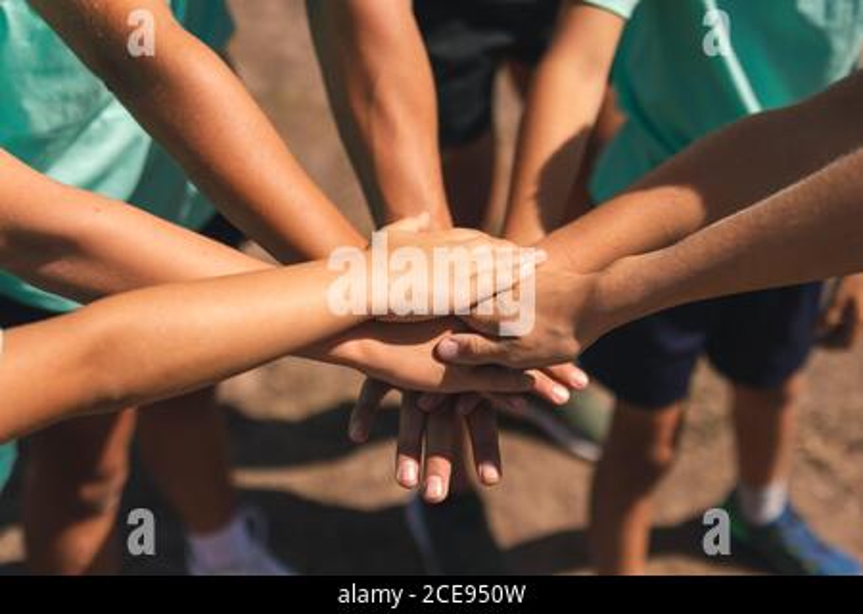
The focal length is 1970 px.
Q1. From the camera, how far is the navy blue shorts @ (714, 334) in centimetres? Use a full sentence.
A1. The distance between the lens and the navy blue shorts @ (714, 334) is 266 cm.

